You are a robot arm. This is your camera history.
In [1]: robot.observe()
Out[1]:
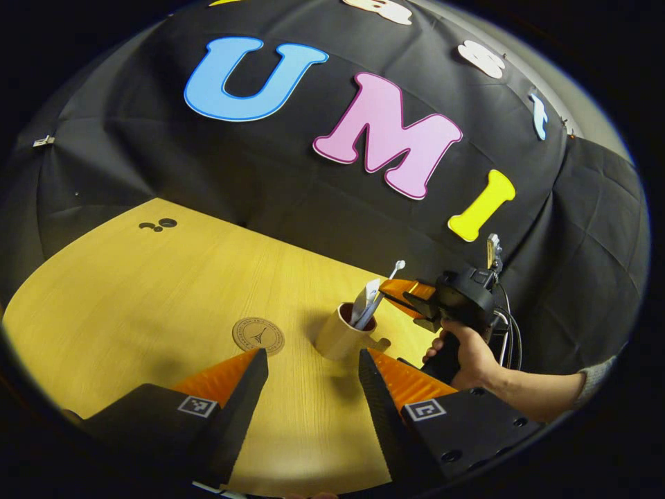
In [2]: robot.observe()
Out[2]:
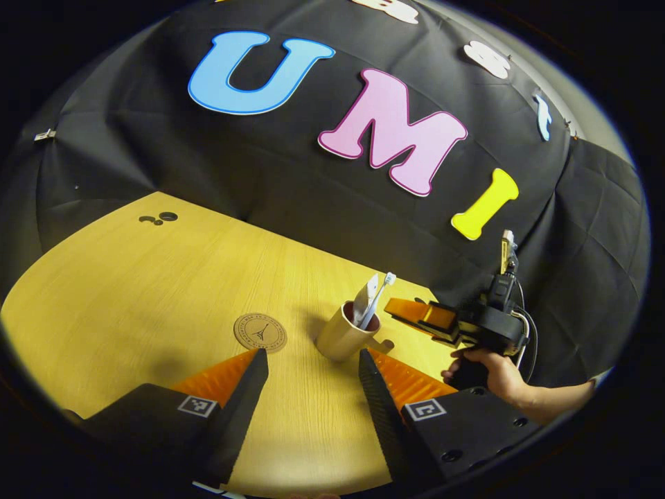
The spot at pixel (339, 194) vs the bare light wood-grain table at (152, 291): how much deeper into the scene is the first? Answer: 332 mm.
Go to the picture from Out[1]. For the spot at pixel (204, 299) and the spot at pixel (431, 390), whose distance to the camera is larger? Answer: The spot at pixel (204, 299).
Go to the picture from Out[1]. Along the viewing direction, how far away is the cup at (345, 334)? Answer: 318 mm.
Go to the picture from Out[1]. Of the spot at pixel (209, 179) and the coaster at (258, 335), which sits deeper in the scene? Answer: The spot at pixel (209, 179).
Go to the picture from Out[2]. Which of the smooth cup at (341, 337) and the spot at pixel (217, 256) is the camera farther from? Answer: The spot at pixel (217, 256).
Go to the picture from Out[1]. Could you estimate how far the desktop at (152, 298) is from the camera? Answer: 274 mm.
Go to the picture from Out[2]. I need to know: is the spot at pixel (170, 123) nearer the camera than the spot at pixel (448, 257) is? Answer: Yes.
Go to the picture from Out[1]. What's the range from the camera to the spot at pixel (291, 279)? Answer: 534 mm.
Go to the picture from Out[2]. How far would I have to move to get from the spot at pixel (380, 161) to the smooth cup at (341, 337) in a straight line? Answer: 489 mm.
